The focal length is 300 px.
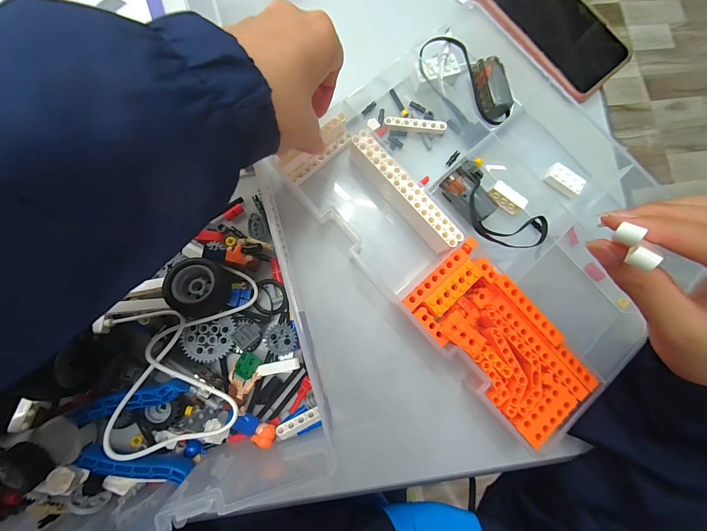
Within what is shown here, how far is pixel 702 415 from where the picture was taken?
0.179m

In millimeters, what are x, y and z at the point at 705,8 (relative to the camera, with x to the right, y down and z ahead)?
(1217, -888, 1039)

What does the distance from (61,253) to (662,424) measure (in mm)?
337

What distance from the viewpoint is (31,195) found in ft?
0.295

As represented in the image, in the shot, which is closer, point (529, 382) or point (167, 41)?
point (167, 41)

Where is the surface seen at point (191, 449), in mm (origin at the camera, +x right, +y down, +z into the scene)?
(-121, 137, 224)

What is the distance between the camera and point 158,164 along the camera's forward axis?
0.356 feet

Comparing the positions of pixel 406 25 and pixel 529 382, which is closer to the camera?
pixel 529 382

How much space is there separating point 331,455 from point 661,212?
0.848ft

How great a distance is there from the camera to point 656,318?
0.165 m

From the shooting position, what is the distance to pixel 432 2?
0.958 feet

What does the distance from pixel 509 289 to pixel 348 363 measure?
0.139 m

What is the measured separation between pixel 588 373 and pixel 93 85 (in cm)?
32.3

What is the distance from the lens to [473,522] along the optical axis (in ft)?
0.774

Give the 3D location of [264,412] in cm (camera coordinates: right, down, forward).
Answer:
(-6.9, 11.4, 23.3)

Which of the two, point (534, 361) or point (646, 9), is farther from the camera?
point (646, 9)

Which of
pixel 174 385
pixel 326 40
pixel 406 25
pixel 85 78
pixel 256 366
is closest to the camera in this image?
pixel 85 78

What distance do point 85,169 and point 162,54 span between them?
1.84 inches

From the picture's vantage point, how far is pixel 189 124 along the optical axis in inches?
4.23

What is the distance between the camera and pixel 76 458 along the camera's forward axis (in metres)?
0.203

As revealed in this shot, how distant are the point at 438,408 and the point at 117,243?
0.809 ft

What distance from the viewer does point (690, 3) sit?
1056mm

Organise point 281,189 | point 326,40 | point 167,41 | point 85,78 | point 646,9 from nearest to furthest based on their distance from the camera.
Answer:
point 85,78, point 167,41, point 326,40, point 281,189, point 646,9
